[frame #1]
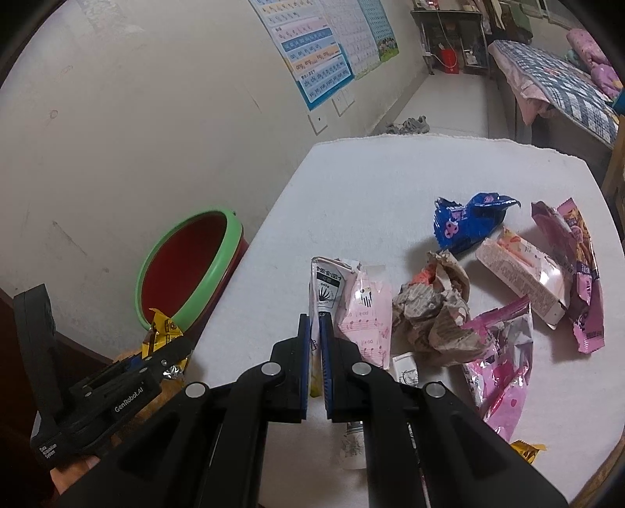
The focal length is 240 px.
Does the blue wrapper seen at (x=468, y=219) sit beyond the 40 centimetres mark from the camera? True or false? false
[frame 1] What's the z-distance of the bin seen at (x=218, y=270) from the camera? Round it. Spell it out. twenty-eight centimetres
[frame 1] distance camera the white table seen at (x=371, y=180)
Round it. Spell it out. thirty-one centimetres
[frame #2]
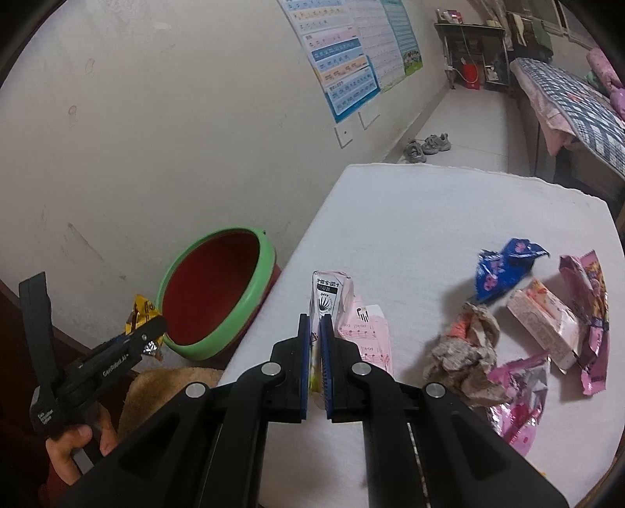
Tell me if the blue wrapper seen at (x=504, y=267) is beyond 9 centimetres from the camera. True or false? true
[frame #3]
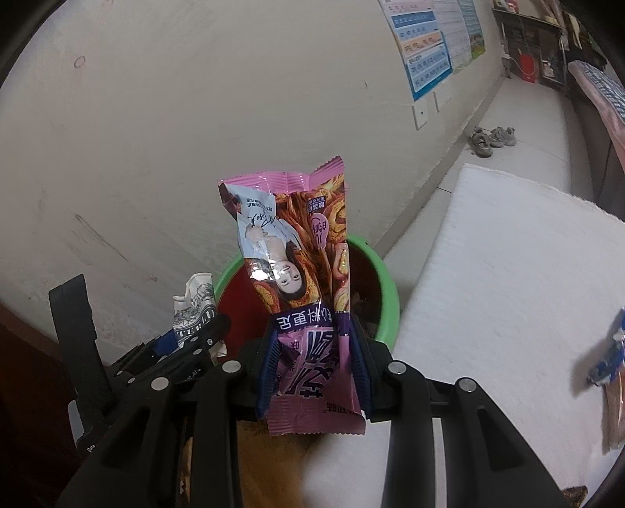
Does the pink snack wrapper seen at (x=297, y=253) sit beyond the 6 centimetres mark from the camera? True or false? true
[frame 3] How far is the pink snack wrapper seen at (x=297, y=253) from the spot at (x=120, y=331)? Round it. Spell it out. forty-four centimetres
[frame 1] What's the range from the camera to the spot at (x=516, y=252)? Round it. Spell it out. fifteen centimetres
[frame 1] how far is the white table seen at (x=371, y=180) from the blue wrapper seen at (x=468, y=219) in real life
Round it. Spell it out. sixteen centimetres
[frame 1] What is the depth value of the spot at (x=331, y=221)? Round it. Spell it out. thirty centimetres
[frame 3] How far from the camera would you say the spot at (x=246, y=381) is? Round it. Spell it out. seven centimetres
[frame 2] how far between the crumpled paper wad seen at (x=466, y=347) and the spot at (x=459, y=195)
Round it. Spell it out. twenty-four centimetres
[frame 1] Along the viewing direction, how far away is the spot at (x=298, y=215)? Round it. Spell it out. thirty-three centimetres
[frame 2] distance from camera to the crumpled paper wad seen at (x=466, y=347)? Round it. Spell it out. fourteen centimetres
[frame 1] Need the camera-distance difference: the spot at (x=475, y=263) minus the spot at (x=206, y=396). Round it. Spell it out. thirteen centimetres
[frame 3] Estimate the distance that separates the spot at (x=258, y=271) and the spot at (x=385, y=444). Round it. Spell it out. twenty centimetres
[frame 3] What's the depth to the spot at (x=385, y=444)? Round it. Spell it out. seventeen centimetres
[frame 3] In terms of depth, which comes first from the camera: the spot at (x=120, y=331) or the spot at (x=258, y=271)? the spot at (x=258, y=271)
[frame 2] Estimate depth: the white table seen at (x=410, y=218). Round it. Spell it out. thirty centimetres
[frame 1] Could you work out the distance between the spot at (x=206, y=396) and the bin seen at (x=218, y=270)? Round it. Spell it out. twenty-four centimetres
